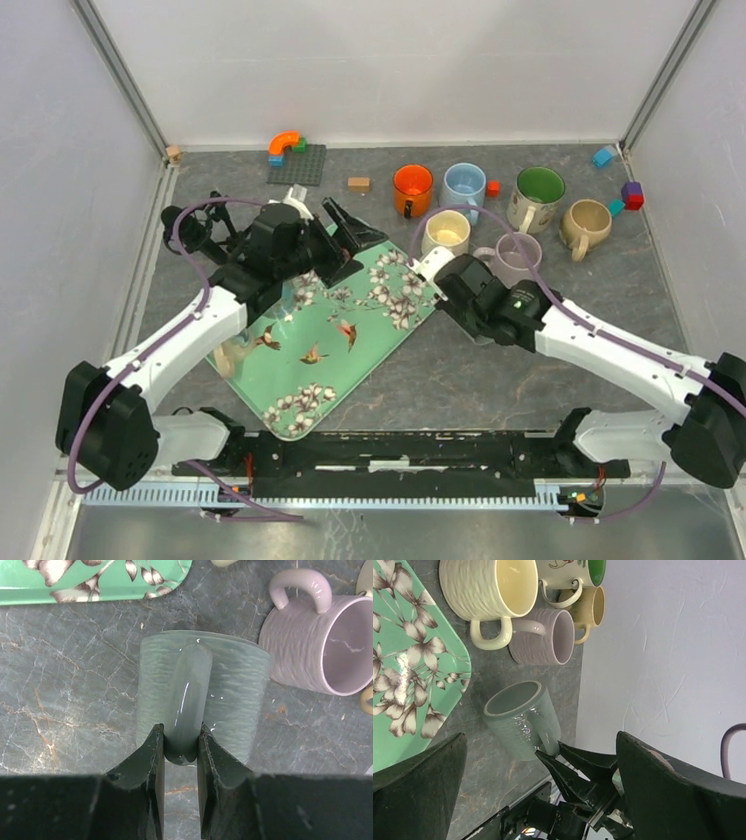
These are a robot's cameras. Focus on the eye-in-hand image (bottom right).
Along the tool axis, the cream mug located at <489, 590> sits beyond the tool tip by 19.7 centimetres.
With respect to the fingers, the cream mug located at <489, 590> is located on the left.
